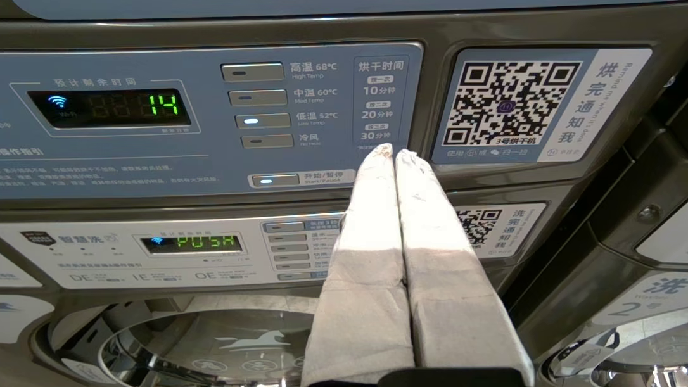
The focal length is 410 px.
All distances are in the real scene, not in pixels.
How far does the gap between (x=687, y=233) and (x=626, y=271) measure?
0.082m

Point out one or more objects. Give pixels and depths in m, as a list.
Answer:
- washer door [203, 350]: 0.589 m
- blue control panel [184, 116]: 0.210 m

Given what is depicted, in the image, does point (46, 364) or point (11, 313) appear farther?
point (46, 364)

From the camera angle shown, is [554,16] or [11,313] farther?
[11,313]

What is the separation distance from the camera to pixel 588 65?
0.672ft

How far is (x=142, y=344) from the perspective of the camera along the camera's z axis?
60.4 cm

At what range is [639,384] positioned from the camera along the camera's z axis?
767 millimetres

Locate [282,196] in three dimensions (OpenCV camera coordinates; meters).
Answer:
(-0.040, 0.002, 0.268)

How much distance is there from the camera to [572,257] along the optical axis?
0.459 metres

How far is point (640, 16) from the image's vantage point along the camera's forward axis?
0.184 metres

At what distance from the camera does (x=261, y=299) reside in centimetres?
44.1

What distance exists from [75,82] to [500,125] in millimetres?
219

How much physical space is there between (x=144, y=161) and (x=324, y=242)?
5.56 inches

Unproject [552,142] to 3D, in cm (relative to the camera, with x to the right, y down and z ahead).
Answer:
(12.9, -3.1, 25.2)

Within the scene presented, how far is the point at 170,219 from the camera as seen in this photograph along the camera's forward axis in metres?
0.284

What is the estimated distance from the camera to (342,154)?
0.239m

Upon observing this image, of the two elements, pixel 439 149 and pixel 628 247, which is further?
pixel 628 247

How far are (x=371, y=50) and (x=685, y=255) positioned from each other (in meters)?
0.373
